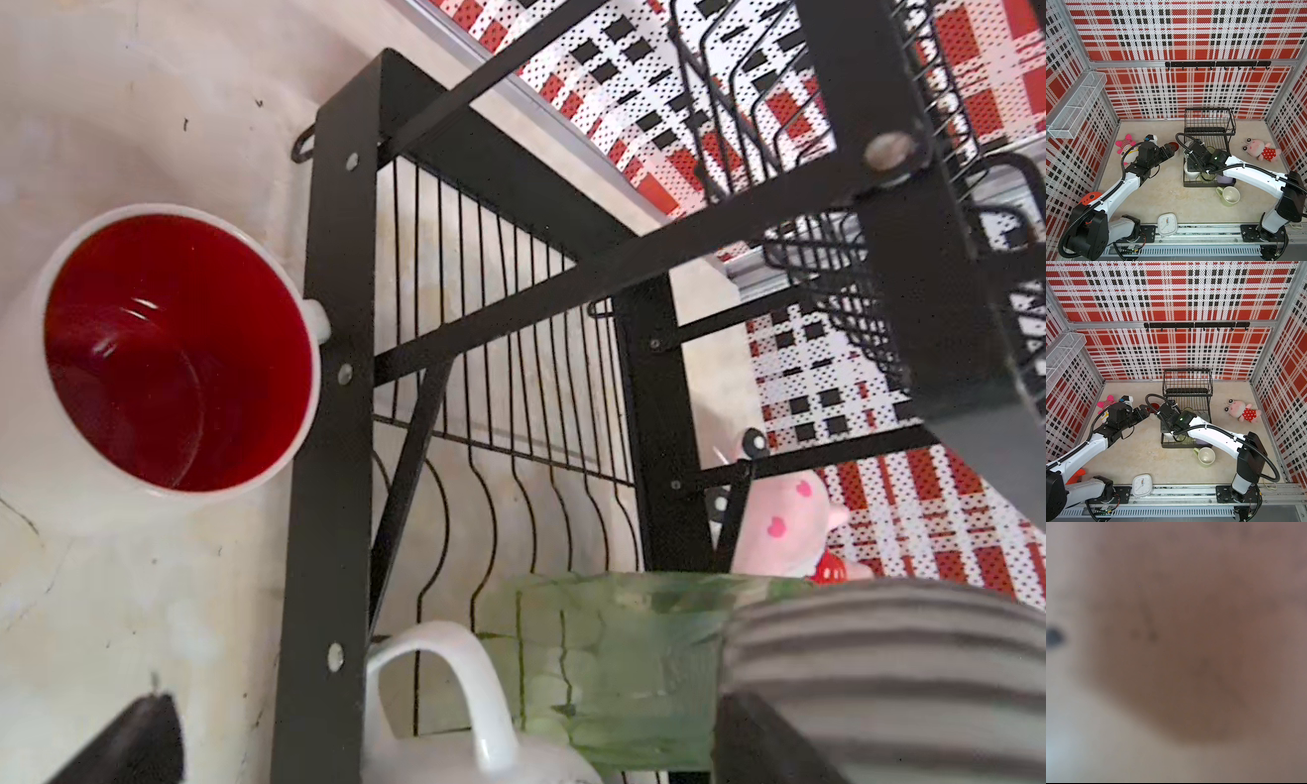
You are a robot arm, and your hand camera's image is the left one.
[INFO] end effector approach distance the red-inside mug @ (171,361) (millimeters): 168
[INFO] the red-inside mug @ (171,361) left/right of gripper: left
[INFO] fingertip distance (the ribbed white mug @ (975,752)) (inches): 4
